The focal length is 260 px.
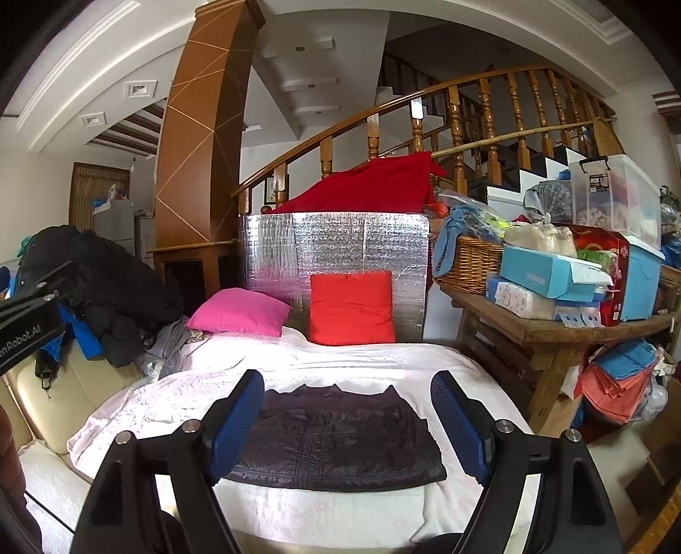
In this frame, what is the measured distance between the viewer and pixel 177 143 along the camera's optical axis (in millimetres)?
955

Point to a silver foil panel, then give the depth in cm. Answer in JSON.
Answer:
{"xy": [332, 247], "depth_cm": 129.8}

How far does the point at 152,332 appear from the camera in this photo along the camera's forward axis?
2.535 ft

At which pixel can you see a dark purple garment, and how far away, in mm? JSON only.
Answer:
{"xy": [336, 439], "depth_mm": 485}

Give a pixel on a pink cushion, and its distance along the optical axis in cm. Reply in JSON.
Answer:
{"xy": [238, 311], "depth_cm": 92.2}

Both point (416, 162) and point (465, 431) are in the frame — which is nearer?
point (465, 431)

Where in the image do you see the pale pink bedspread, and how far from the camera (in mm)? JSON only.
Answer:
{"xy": [170, 405], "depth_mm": 597}

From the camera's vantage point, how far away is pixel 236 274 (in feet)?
4.357

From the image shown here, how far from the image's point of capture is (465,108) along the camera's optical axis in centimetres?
309.4

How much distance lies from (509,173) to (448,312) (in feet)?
3.289

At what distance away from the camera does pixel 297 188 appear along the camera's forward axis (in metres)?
3.923

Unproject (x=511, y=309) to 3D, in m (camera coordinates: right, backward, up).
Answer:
(0.502, -0.671, -0.031)

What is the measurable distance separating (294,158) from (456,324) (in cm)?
129.5

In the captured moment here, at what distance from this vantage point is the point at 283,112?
2961mm

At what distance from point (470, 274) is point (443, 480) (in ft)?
2.368

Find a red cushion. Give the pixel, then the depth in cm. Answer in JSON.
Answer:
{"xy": [351, 309], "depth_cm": 120.3}

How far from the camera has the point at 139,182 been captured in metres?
3.316

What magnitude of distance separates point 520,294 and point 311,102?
392.1 cm

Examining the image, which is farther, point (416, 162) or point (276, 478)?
point (416, 162)

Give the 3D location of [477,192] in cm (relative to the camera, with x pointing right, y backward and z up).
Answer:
(77.8, -129.8, 62.1)

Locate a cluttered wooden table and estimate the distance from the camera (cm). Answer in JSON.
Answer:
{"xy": [553, 324], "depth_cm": 56.7}

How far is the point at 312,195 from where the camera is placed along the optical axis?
123.6cm

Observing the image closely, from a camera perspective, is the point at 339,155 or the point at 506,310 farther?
the point at 339,155
